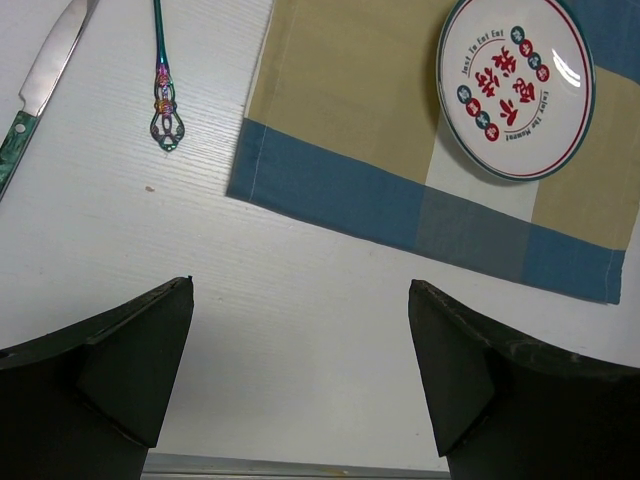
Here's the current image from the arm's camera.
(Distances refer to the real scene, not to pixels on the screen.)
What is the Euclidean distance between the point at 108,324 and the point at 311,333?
About 26.9 centimeters.

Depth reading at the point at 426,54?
About 37.4 centimeters.

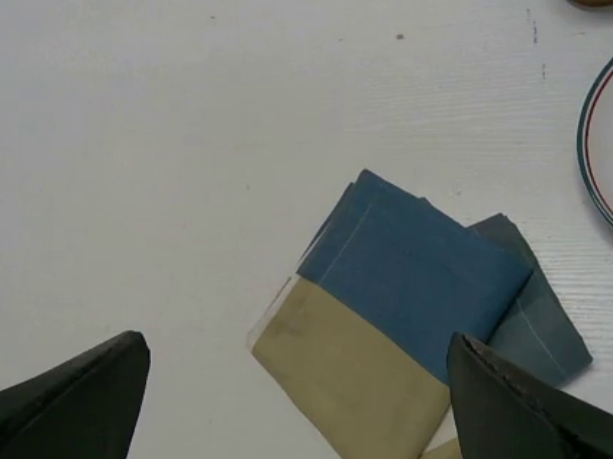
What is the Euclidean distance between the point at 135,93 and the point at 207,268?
About 22.5 centimeters.

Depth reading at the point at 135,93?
About 61.3 centimeters.

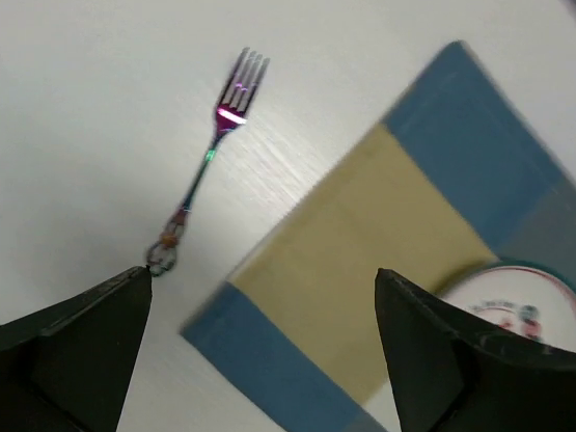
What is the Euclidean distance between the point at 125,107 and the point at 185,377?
About 23.8 centimeters.

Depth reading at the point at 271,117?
About 35.4 centimeters.

